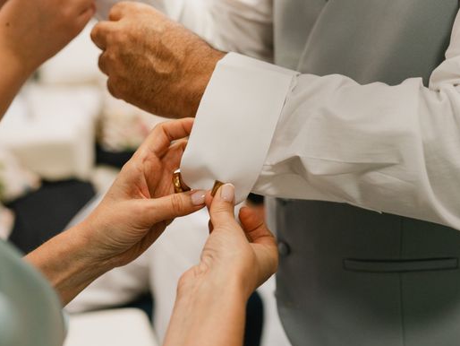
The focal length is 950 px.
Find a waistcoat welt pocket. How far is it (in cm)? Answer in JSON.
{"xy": [401, 264], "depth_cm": 86.2}
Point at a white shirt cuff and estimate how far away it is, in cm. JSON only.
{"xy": [236, 123], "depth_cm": 76.9}
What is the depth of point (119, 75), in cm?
85.7
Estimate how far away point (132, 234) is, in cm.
80.6
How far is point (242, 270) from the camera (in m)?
0.663
